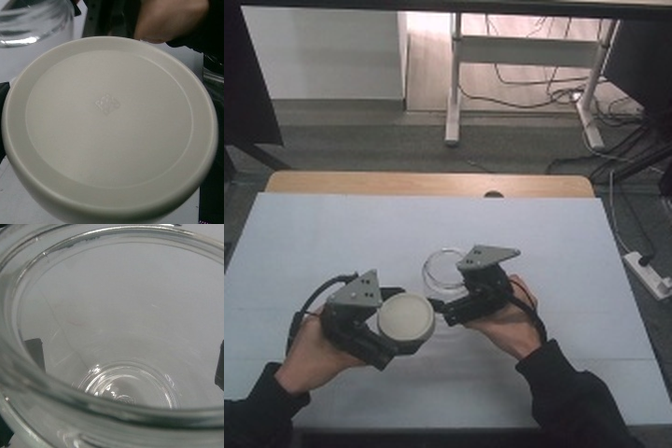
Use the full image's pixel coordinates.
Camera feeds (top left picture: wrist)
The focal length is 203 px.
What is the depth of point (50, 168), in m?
0.070
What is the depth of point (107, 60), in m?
0.097
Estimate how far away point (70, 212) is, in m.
0.063
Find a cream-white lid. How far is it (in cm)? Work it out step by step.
Position in the image: (110, 126)
Endpoints: (2, 130), (217, 130)
Apparent span = 217 - 2 = 215 px
Real span ≈ 8.1 cm
Distance from the camera = focal length * real span / apparent span = 203 * 8.1 / 215 = 7.6 cm
